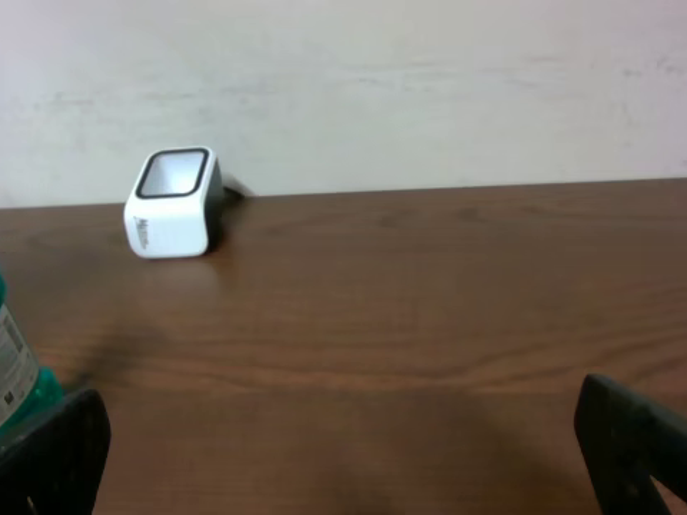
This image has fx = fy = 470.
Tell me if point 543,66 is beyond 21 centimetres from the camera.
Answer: yep
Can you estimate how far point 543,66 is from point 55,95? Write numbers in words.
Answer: fifty-eight centimetres
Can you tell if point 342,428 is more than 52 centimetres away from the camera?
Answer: nope
